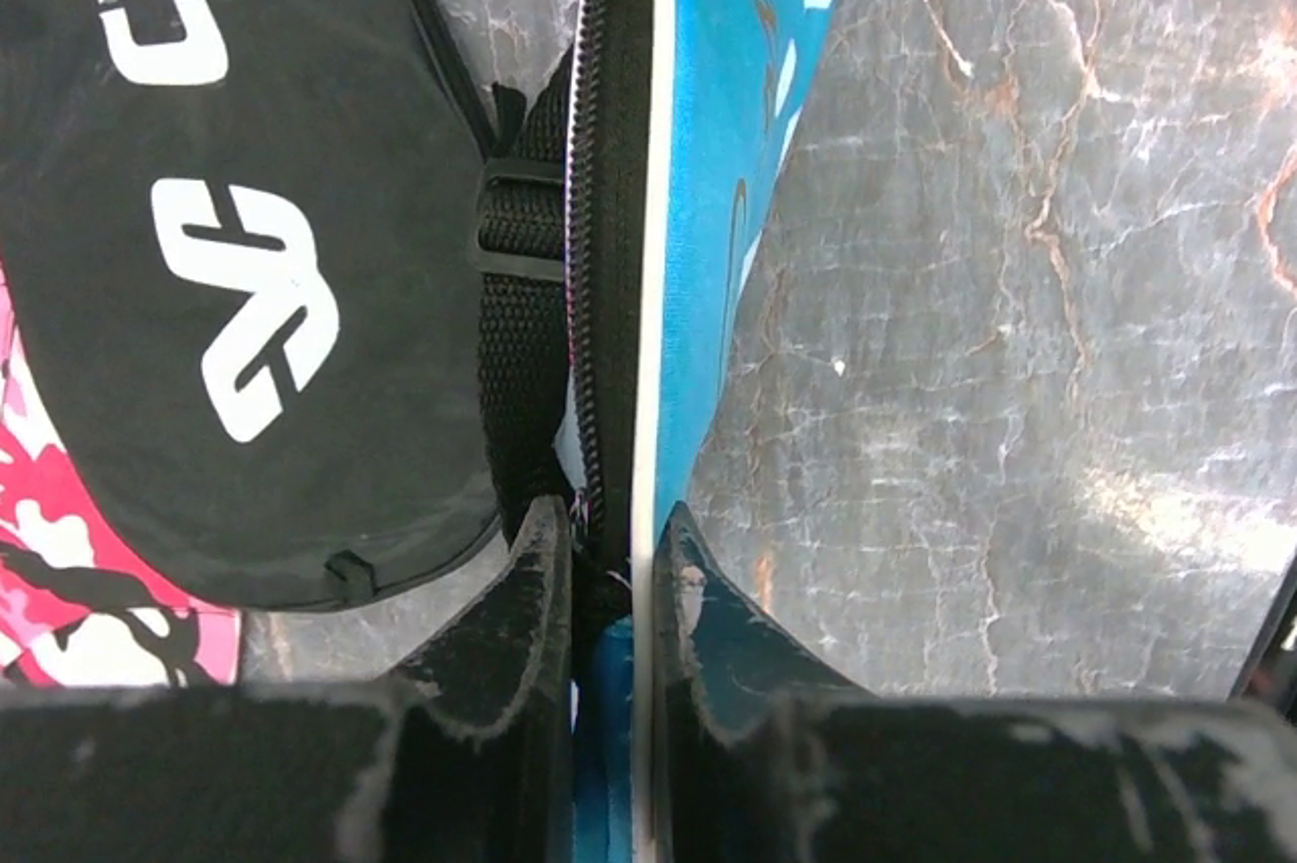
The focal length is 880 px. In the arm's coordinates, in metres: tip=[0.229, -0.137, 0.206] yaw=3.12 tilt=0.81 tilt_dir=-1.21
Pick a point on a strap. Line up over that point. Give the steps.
Strap: pixel (517, 242)
Going straight down, the gripper lands at: (814, 382)
Gap right in the picture ≈ -0.016 m
Gap up in the picture ≈ 0.046 m
Picture right, in the arm's axes = (cos(yaw), sin(yaw)) = (cos(3.12), sin(3.12)) = (-1.000, 0.022)
Picture up, in the arm's axes = (-sin(yaw), cos(yaw)) = (-0.022, -1.000)
Move = gap right × picture right + gap up × picture up = -0.016 × (-1.000, 0.022) + 0.046 × (-0.022, -1.000) = (0.015, -0.046) m
Goal = tip + move = (0.229, -0.137) + (0.015, -0.046) = (0.244, -0.183) m
Distance to move = √(0.015² + (-0.046)²) = 0.048 m
Lined up already (within 0.02 m)? 0.048 ≥ 0.02, so no
